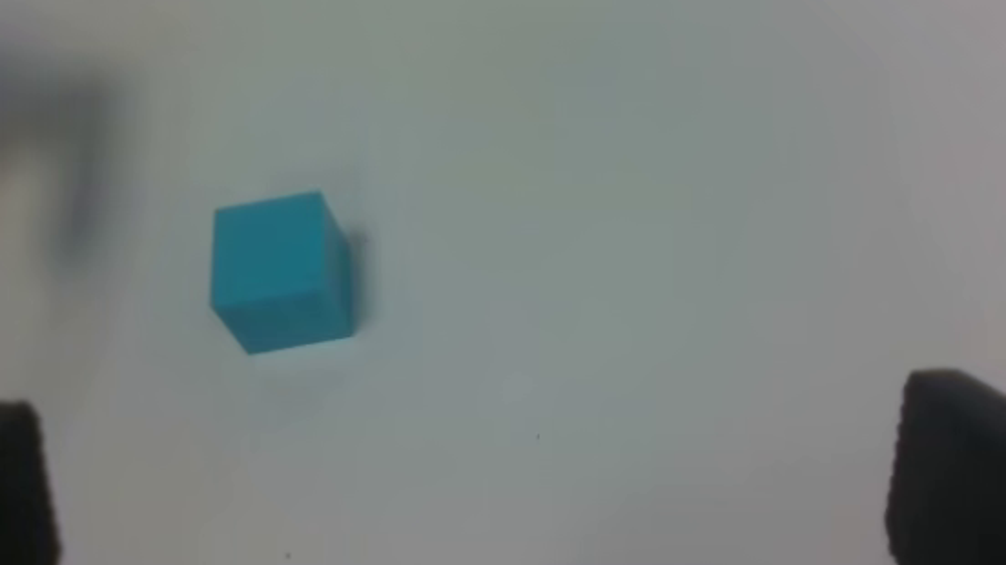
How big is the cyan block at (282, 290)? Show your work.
Actual size ≈ 5.6 cm
Edge pixels: (267, 200), (292, 345)
Size in pixels = √((292 − 267)² + (345 − 200)²) = 147 px
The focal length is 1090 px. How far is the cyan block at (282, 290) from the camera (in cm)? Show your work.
Depth = focal length × actual size ÷ size in pixels = 1090 × 5.6 ÷ 147 = 41.5 cm
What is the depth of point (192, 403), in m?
0.411
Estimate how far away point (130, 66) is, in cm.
52.6
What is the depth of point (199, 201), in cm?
47.0
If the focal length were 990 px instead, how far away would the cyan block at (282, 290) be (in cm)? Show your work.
Depth = focal length × actual size ÷ size in pixels = 990 × 5.6 ÷ 147 = 37.7 cm
